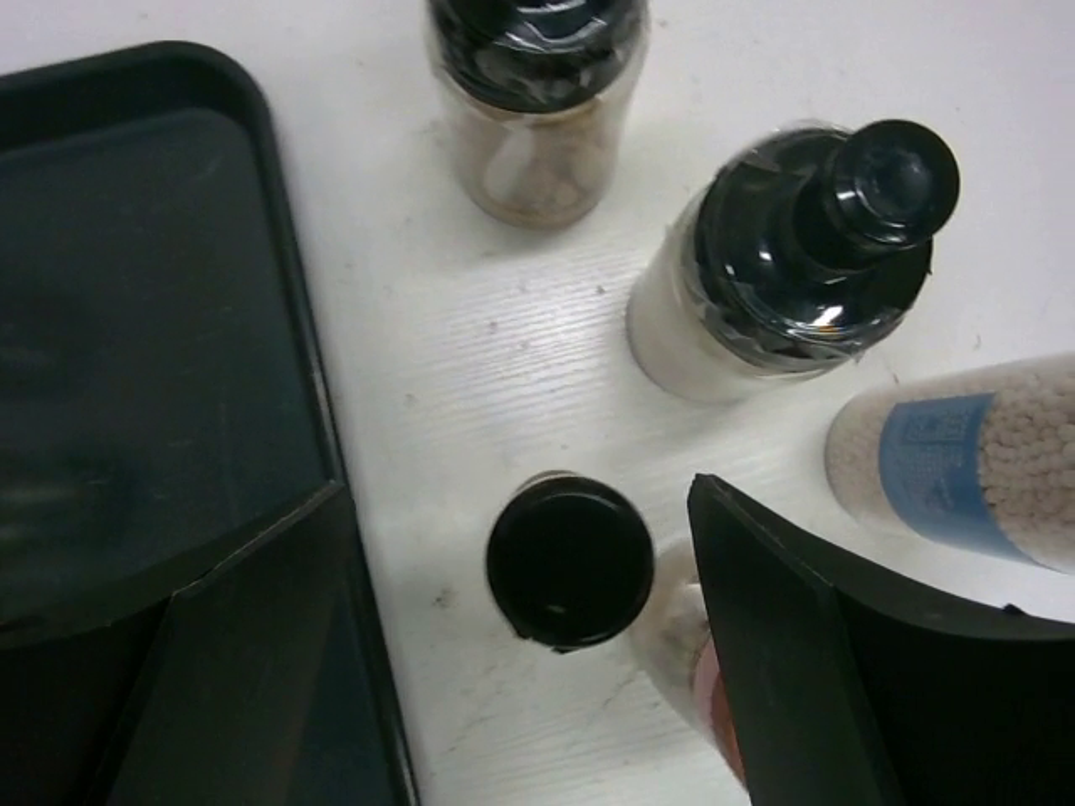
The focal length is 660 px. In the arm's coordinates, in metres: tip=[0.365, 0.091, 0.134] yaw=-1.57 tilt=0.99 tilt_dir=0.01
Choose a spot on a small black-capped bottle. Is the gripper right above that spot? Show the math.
Small black-capped bottle: pixel (570, 560)
Going straight down, the gripper lands at: (519, 494)
Gap right in the picture: about 0.012 m
Gap up in the picture: about -0.015 m
Picture right, in the arm's axes = (cos(yaw), sin(yaw)) = (cos(-1.57), sin(-1.57)) = (0.001, -1.000)
Picture up, in the arm's axes = (-sin(yaw), cos(yaw)) = (1.000, 0.001)
Move = gap right * picture right + gap up * picture up = 0.012 * (0.001, -1.000) + (-0.015) * (1.000, 0.001) = (-0.015, -0.012) m
New position = tip + move = (0.365, 0.091) + (-0.015, -0.012) = (0.350, 0.079) m
Distance to move = sqrt((-0.015)^2 + (-0.012)^2) = 0.019 m
Lined up (within 0.02 m)? 0.019 < 0.02, so yes
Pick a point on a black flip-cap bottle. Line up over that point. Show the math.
Black flip-cap bottle: pixel (807, 252)
Going straight down, the gripper lands at: (519, 494)
Gap right in the picture: about 0.065 m
Gap up in the picture: about 0.052 m
Picture right, in the arm's axes = (cos(yaw), sin(yaw)) = (cos(-1.57), sin(-1.57)) = (0.001, -1.000)
Picture up, in the arm's axes = (-sin(yaw), cos(yaw)) = (1.000, 0.001)
Move = gap right * picture right + gap up * picture up = 0.065 * (0.001, -1.000) + 0.052 * (1.000, 0.001) = (0.052, -0.065) m
New position = tip + move = (0.365, 0.091) + (0.052, -0.065) = (0.417, 0.026) m
Distance to move = sqrt(0.052^2 + (-0.065)^2) = 0.083 m
Already lined up (within 0.02 m)? 0.083 >= 0.02, so no
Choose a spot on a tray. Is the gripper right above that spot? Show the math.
Tray: pixel (153, 303)
Going straight down, the gripper lands at: (519, 494)
Gap right in the picture: about -0.152 m
Gap up in the picture: about 0.077 m
Picture right, in the arm's axes = (cos(yaw), sin(yaw)) = (cos(-1.57), sin(-1.57)) = (0.001, -1.000)
Picture up, in the arm's axes = (-sin(yaw), cos(yaw)) = (1.000, 0.001)
Move = gap right * picture right + gap up * picture up = -0.152 * (0.001, -1.000) + 0.077 * (1.000, 0.001) = (0.077, 0.152) m
New position = tip + move = (0.365, 0.091) + (0.077, 0.152) = (0.442, 0.243) m
Distance to move = sqrt(0.077^2 + 0.152^2) = 0.170 m
Lined up (within 0.02 m)? 0.170 >= 0.02, so no
